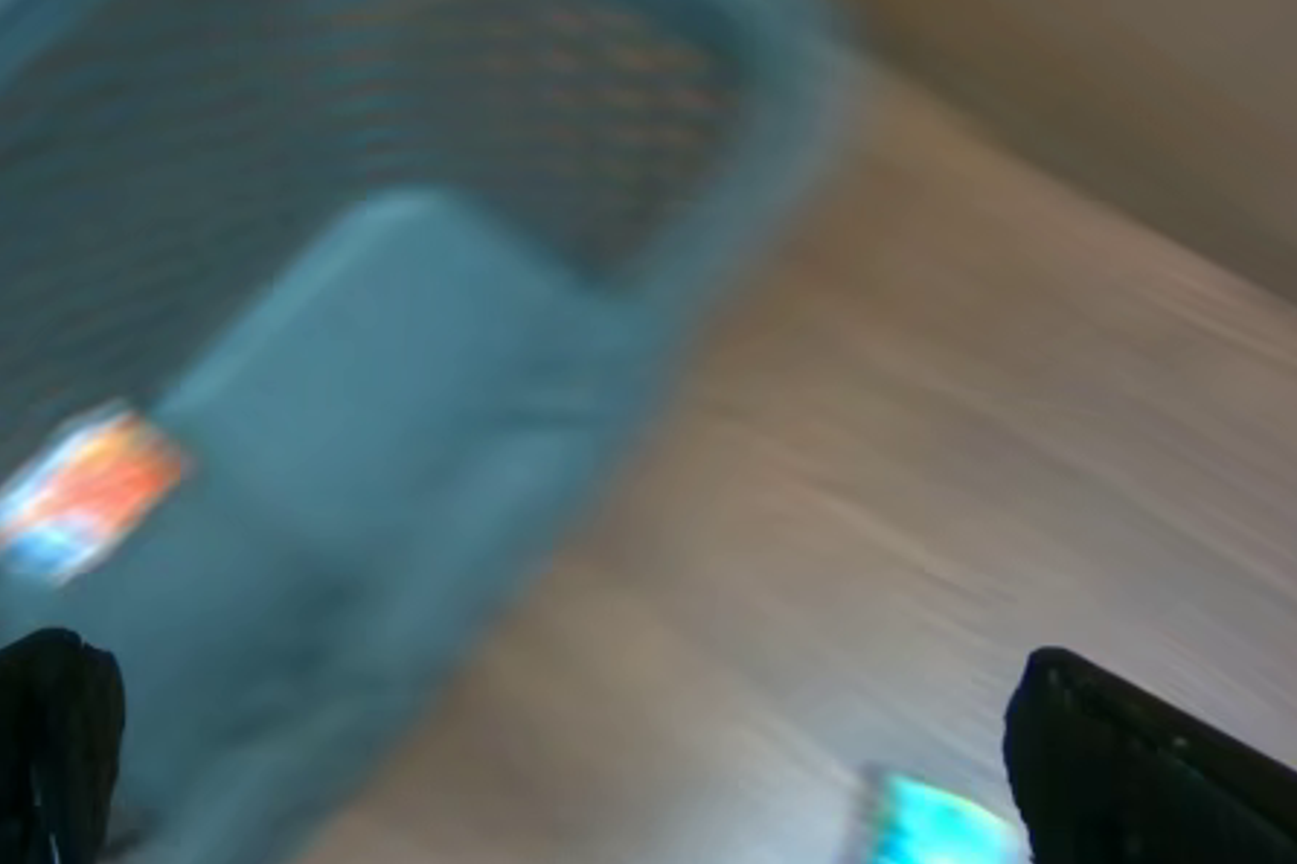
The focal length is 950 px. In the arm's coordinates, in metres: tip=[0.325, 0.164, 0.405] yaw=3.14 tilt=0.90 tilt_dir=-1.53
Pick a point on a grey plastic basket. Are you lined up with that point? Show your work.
Grey plastic basket: pixel (303, 21)
Where the gripper would land if it went straight down: (593, 779)
Error right in the image: about -0.138 m
Error up in the image: about 0.337 m
Image right, in the arm's axes = (cos(yaw), sin(yaw)) = (cos(3.14), sin(3.14)) = (-1.000, 0.002)
Image up, in the arm's axes = (-sin(yaw), cos(yaw)) = (-0.002, -1.000)
Move = error right * image right + error up * image up = -0.138 * (-1.000, 0.002) + 0.337 * (-0.002, -1.000) = (0.137, -0.337) m
Target = tip + move = (0.325, 0.164) + (0.137, -0.337) = (0.462, -0.173) m
Distance to move = sqrt(0.137^2 + (-0.337)^2) = 0.364 m
Lined up (within 0.02 m)? 0.364 >= 0.02, so no
